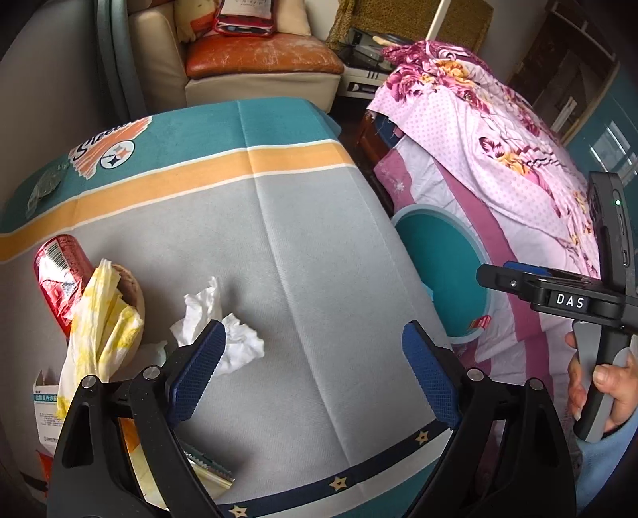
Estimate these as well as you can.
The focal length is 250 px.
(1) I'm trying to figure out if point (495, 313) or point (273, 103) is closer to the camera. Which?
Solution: The closer one is point (273, 103).
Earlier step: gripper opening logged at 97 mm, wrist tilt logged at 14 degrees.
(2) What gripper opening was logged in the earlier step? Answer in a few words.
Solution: 97 mm
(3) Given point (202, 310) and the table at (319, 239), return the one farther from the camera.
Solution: It's the table at (319, 239).
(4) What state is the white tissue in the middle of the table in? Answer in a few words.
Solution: Crumpled up
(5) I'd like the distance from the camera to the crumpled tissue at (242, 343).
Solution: It's roughly 157mm from the lens.
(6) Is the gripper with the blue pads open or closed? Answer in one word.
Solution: Open
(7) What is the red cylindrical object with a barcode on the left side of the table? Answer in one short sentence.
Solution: It is a drink can.
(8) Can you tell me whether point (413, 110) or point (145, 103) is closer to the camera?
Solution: Looks like point (413, 110).
